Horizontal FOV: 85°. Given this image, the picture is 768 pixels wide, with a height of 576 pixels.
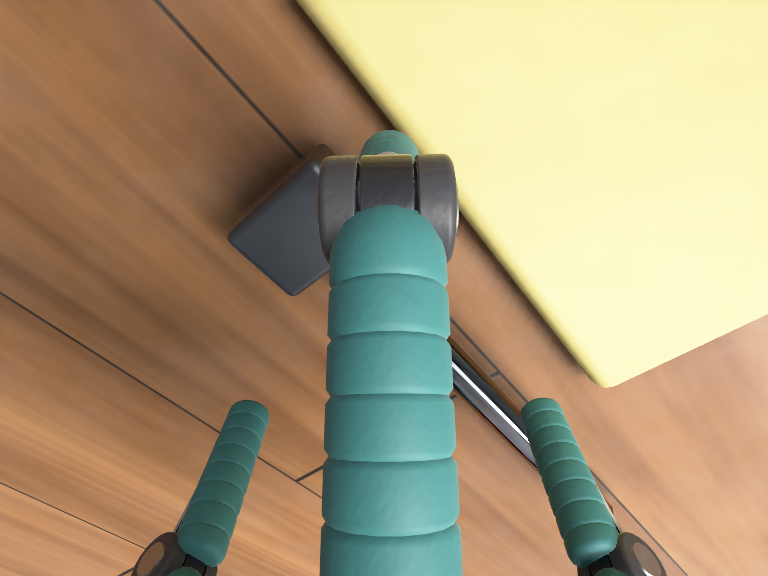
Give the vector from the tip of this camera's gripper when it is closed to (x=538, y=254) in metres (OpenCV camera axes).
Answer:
(0.049, -0.029, 0.008)

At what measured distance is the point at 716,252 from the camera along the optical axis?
0.455ft

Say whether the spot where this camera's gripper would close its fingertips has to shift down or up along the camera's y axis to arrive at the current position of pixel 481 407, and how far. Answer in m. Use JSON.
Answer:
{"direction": "down", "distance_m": 0.032}

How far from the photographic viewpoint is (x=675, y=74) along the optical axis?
0.110 metres

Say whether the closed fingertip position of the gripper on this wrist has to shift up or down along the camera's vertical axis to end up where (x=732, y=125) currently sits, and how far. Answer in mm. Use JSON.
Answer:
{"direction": "up", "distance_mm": 63}

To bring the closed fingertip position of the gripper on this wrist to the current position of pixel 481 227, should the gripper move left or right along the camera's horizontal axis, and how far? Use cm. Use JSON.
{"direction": "right", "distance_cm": 2.9}

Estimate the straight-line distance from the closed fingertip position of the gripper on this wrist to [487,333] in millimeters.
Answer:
60

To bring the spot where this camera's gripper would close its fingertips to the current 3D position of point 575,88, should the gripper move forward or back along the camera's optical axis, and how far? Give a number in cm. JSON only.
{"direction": "back", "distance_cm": 1.9}

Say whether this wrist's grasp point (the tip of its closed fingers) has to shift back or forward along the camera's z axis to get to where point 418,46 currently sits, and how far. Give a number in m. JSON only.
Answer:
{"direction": "back", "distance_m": 0.024}

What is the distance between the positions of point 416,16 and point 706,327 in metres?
0.147

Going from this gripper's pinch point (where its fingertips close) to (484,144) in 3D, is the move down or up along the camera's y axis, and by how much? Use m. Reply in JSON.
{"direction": "up", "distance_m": 0.059}

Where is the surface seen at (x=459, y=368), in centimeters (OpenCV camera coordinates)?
(3.0, 3.2, 16.6)

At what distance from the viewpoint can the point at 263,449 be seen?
0.218 meters

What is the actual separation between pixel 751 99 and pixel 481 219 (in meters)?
0.077

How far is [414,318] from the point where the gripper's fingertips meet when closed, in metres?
0.091

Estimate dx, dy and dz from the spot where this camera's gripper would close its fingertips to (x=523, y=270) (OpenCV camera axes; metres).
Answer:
(0.045, -0.024, 0.012)

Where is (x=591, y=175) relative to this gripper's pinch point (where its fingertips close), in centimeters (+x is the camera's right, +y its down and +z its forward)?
(5.9, -5.1, -0.6)

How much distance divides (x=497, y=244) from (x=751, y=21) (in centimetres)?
8.2

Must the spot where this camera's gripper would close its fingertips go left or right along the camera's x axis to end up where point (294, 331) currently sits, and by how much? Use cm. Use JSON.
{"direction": "left", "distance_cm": 4.0}

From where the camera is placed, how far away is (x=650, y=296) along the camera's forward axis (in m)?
0.148
